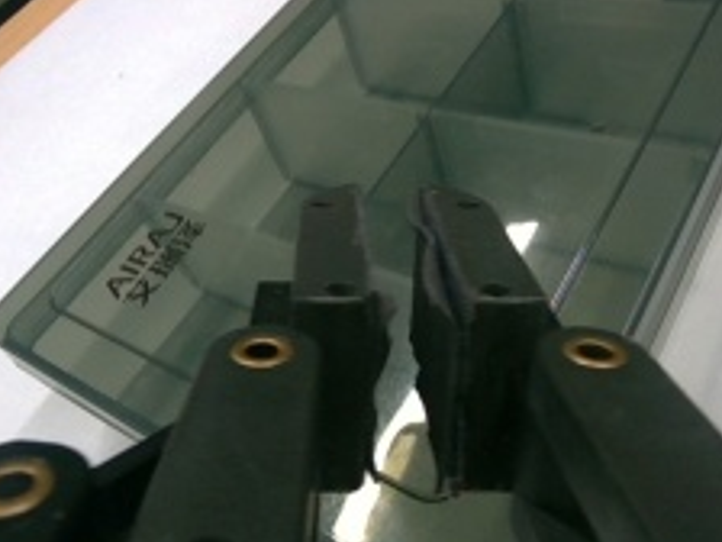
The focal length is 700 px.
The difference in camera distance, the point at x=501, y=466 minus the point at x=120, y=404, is -1.9 inches.
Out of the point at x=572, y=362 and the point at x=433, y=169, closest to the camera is the point at x=572, y=362.
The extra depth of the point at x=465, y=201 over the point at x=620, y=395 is 1.5 inches.
